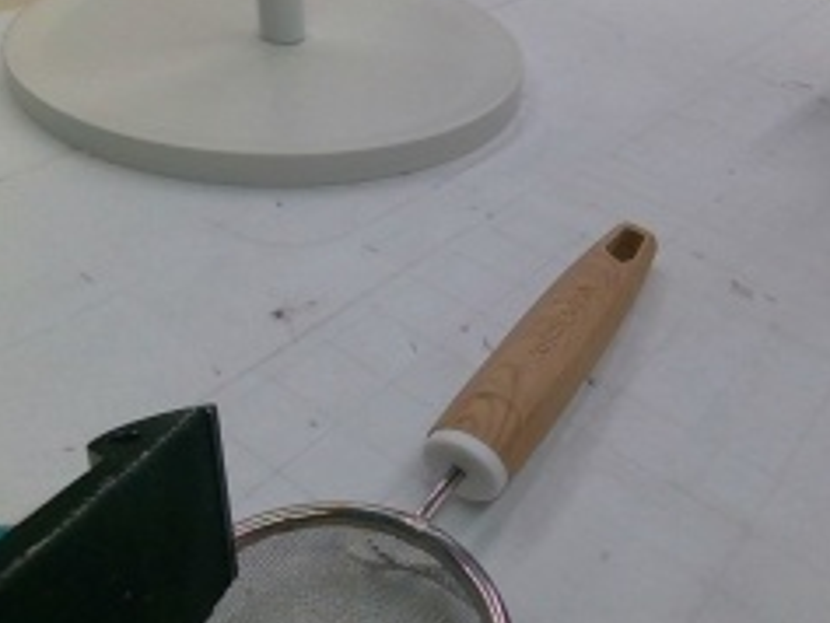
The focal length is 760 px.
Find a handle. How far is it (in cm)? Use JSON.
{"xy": [495, 421], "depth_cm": 17.1}
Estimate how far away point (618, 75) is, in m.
0.381
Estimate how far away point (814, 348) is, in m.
0.240
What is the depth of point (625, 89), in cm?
36.8
